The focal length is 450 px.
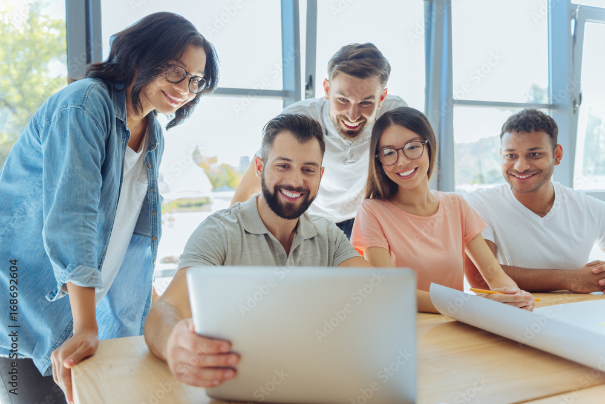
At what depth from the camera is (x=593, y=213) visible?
80.5 inches

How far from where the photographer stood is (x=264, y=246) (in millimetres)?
1360

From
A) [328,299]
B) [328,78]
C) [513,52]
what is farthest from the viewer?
[513,52]

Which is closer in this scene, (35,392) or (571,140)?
(35,392)

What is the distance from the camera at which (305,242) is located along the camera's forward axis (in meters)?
1.42

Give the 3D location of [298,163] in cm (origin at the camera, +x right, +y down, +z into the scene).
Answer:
(-1, -12, 143)

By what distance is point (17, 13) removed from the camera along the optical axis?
2404 mm

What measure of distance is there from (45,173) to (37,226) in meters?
0.20

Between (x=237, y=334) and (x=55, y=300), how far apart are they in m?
0.86

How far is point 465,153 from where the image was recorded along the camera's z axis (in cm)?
402

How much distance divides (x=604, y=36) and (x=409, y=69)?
216 centimetres

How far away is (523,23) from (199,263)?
4199mm

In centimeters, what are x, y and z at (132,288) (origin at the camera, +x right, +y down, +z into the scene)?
(-59, 30, 155)

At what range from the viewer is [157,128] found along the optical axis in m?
1.55

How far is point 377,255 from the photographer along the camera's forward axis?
159 centimetres

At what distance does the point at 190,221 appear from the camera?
10.2ft

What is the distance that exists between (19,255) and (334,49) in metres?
2.70

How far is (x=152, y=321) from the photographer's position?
1.01 m

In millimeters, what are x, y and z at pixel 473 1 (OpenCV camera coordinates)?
(1487, -1744, 3883)

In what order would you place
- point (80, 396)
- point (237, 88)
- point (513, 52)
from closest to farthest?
point (80, 396) < point (237, 88) < point (513, 52)

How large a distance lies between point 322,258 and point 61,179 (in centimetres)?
76

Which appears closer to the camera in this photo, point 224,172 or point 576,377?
point 576,377
